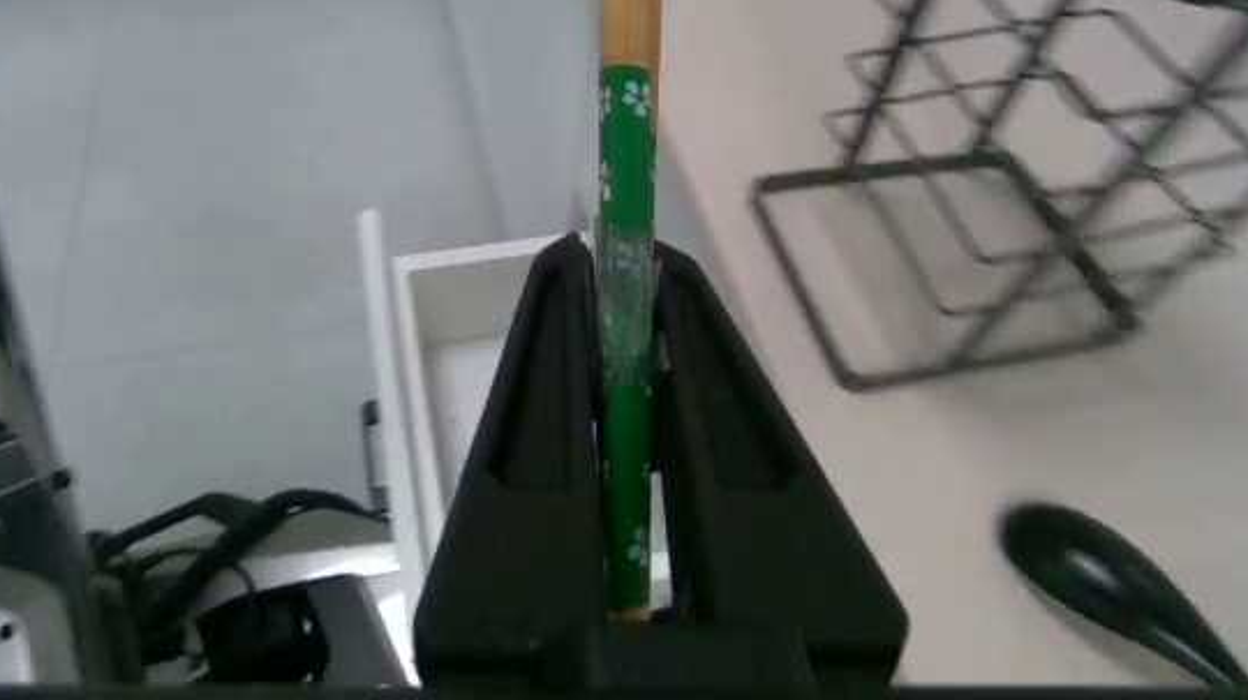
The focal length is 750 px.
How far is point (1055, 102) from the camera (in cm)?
44.3
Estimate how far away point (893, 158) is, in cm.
40.4
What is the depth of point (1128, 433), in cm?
32.3
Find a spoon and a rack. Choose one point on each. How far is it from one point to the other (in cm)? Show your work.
Spoon: at (1098, 576), depth ≈ 26.6 cm
Rack: at (983, 169), depth ≈ 40.3 cm
Offset in the image plane ≈ 17.0 cm
Depth offset = 40.3 − 26.6 = 13.7 cm
Total distance = √(offset in the image plane² + depth offset²) = √(17.0² + 13.7²) = 21.8 cm
